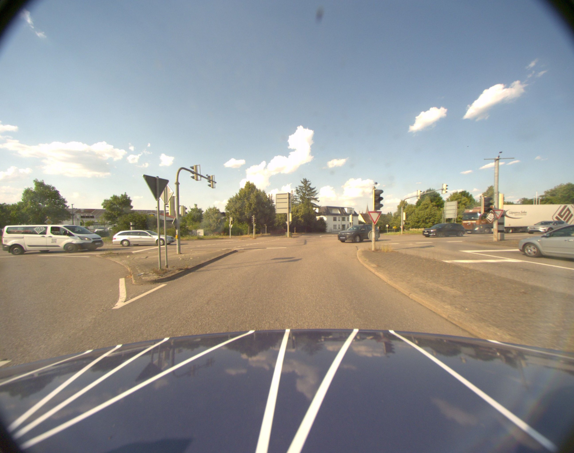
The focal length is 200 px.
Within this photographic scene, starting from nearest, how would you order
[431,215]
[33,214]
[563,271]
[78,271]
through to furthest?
[563,271] < [78,271] < [33,214] < [431,215]

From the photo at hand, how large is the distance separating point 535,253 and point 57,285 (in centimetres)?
1766

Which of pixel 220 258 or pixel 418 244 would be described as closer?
pixel 220 258

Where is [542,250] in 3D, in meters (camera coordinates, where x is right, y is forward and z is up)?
(10.25, 8.13, -0.89)

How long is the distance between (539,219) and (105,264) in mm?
49086

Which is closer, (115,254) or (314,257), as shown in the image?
(314,257)

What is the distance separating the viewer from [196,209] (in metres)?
47.1

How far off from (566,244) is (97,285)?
52.5 ft

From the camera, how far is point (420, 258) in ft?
31.7

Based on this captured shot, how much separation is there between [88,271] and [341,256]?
11211 mm

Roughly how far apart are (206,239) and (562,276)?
1180 inches

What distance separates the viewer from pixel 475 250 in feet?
40.1

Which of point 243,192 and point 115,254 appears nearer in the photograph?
point 115,254

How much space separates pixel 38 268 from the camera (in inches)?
364

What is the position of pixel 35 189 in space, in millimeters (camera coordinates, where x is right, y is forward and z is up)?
(-40844, 32557, 6349)

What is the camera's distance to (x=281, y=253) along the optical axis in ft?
40.3

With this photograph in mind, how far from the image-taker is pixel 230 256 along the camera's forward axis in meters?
11.5

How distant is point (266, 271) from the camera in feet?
24.4

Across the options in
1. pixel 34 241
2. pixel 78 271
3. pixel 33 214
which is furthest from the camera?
pixel 33 214

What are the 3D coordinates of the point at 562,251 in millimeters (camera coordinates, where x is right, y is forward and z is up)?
(10075, 7394, -849)

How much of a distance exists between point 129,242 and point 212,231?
19.8 meters

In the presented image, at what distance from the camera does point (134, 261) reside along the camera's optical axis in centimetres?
1029

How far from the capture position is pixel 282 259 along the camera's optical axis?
9.96 meters
